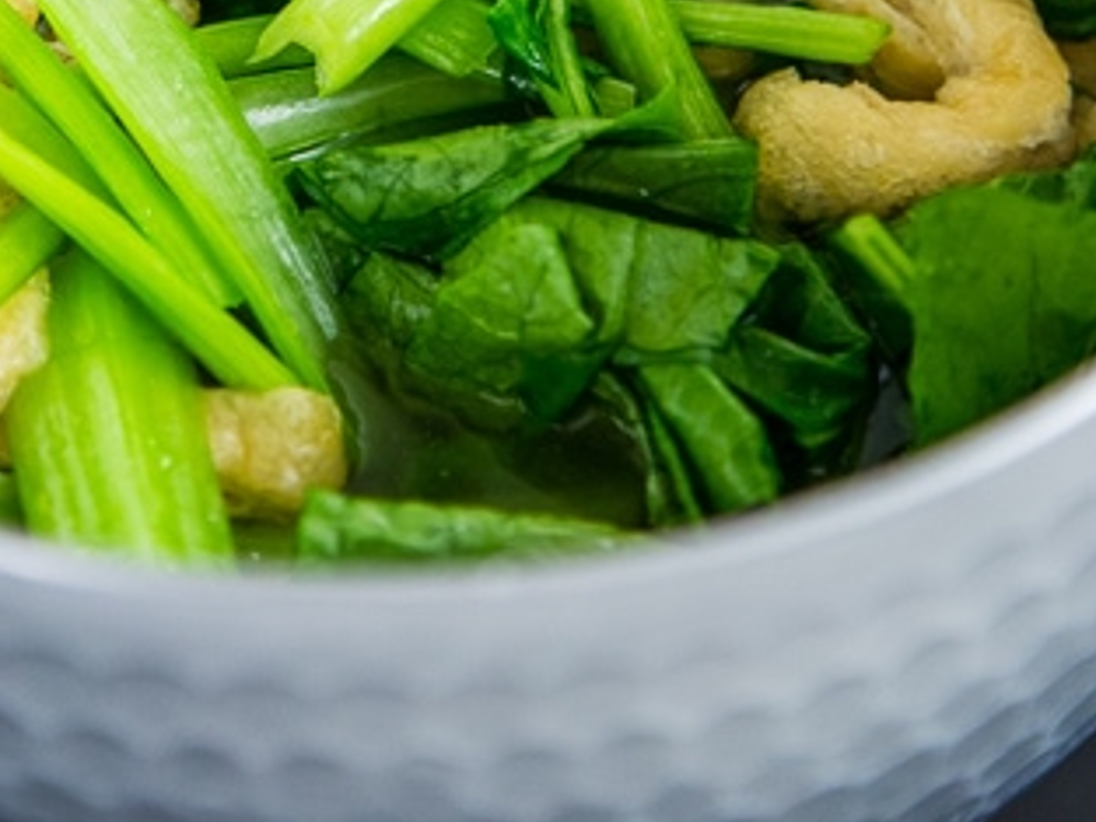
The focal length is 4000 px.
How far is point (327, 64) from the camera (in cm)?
32.0
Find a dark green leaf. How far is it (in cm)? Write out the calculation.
Pixel: (435, 529)
Edges: (299, 526), (625, 536)
Apparent size = √((625 − 299)² + (536 − 526)²) = 326 px
Physical size ≈ 2.3 cm
Distance from the camera = focal length × physical size / apparent size = 4000 × 2.3 / 326 = 28.2 cm
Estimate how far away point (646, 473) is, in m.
0.306
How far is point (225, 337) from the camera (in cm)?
30.6
